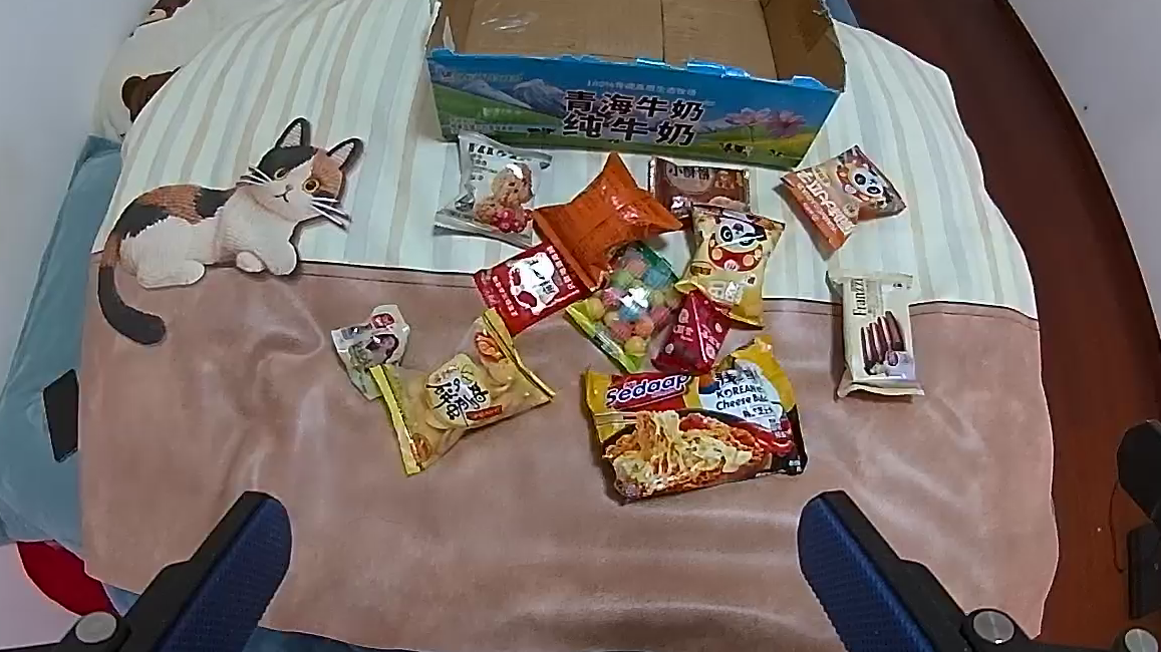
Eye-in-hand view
In the real scene, the red snack packet located at 536,282 and the orange packet located at 614,215 are separated by 0.092 m, point to point.
Between the cardboard box located at 591,24 and the red snack packet located at 536,282, the one lying at greater depth is the cardboard box.
The physical width of the red snack packet located at 536,282 comes out to 0.080 m.
From the viewpoint of this photo, the orange packet located at 614,215 is 0.529 m away.
